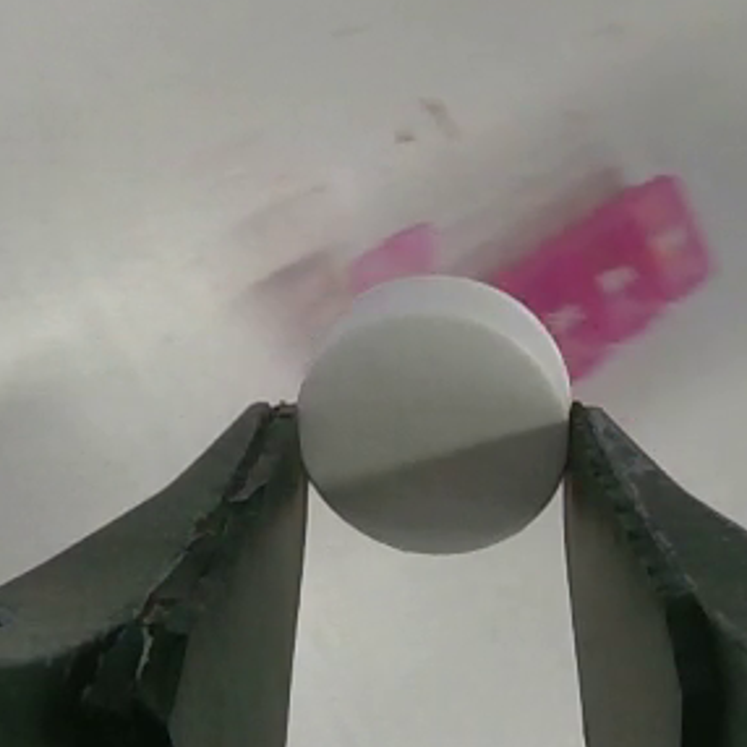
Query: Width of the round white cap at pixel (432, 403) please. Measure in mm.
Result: Probably around 37 mm.
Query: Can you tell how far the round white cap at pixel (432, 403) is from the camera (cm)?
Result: Depth: 13.8 cm.
